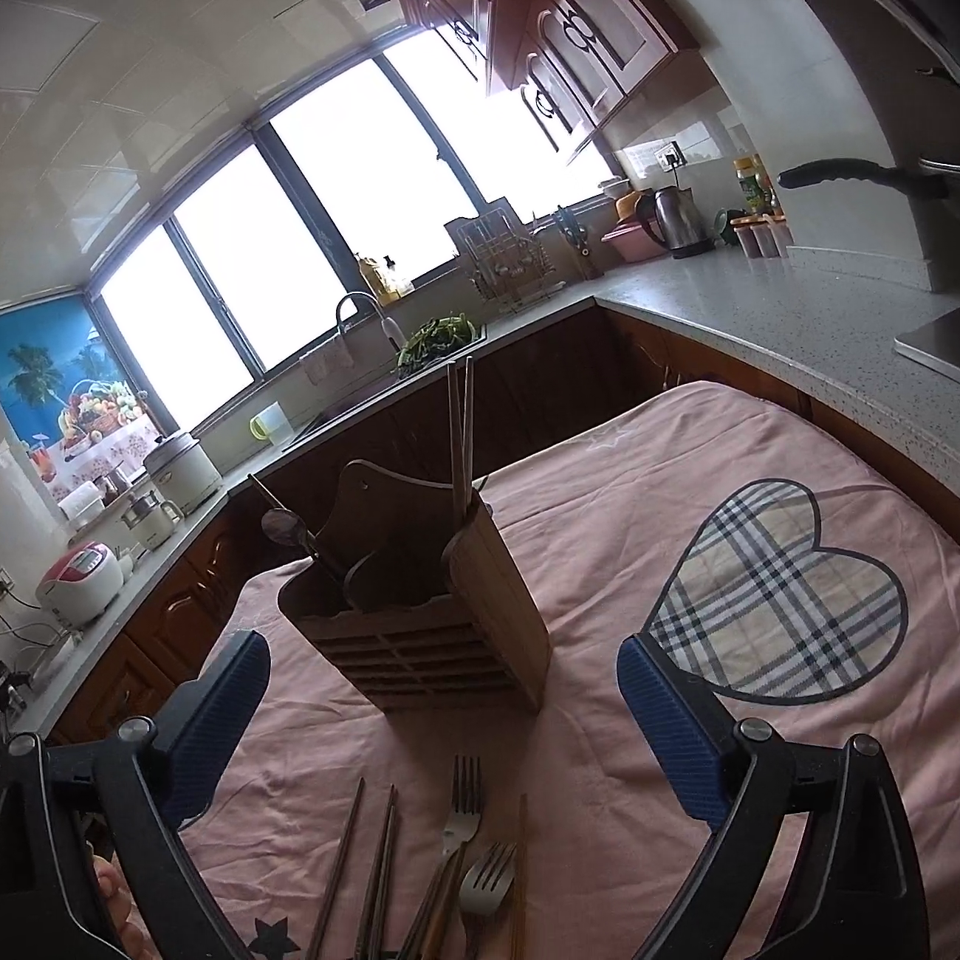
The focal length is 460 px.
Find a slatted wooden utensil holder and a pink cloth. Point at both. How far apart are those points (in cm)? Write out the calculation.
Slatted wooden utensil holder: pixel (432, 618), depth ≈ 25.3 cm
Pink cloth: pixel (597, 518), depth ≈ 41.5 cm
Gap in the image plane ≈ 16.2 cm
Depth gap = 41.5 - 25.3 = 16.2 cm
Total distance = sqrt(gap in the image plane^2 + depth gap^2) = sqrt(16.2^2 + 16.2^2) = 22.9 cm
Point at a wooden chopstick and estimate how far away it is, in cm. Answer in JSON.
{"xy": [346, 834], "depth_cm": 25.2}
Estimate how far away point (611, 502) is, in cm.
42.4
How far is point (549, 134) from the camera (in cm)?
129.1
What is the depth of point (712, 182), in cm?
91.4
